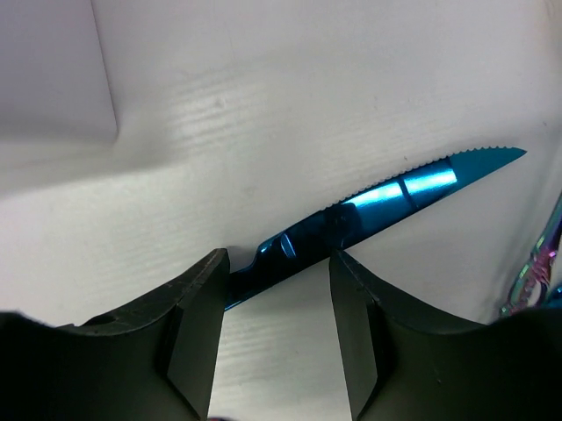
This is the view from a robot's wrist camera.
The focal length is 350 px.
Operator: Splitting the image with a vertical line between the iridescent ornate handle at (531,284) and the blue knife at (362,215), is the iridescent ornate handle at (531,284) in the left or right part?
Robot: right
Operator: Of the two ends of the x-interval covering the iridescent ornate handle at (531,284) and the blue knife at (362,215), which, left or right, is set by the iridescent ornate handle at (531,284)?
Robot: right
